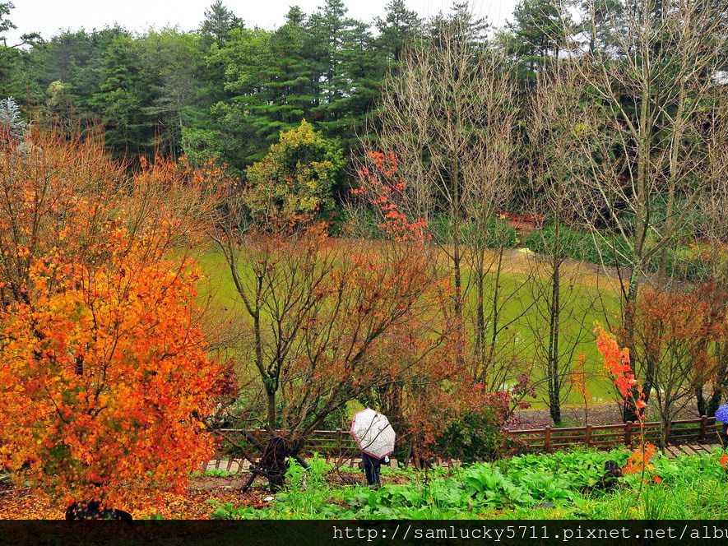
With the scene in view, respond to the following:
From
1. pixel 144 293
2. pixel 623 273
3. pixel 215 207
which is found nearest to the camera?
pixel 144 293

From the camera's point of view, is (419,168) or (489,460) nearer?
(489,460)

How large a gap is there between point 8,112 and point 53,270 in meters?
22.5

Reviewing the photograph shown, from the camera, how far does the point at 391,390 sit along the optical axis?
12.1 metres

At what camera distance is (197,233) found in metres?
18.8

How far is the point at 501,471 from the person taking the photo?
8717mm

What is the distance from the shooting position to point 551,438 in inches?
569

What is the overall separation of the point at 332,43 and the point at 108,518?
34221 millimetres

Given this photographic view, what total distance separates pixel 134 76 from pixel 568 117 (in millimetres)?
33945

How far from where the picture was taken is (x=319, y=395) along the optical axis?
1045cm

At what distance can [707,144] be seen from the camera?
16.4m

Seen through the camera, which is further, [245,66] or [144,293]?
[245,66]

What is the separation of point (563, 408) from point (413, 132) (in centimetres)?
1077

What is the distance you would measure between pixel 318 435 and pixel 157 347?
6661mm

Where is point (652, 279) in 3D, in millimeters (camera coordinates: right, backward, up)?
(9750, -19227, -235)

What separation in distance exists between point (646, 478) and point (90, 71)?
163ft

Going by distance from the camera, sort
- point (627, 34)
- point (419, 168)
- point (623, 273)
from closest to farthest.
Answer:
point (627, 34) → point (419, 168) → point (623, 273)

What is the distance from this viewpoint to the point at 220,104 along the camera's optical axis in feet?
118

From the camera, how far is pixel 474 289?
24.6m

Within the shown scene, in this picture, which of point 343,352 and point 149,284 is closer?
point 149,284

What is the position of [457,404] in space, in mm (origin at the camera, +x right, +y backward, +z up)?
(1868, -11225, -2635)

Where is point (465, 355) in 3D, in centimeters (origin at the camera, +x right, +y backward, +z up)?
(253, -1409, -207)

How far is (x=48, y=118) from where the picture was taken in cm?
2736
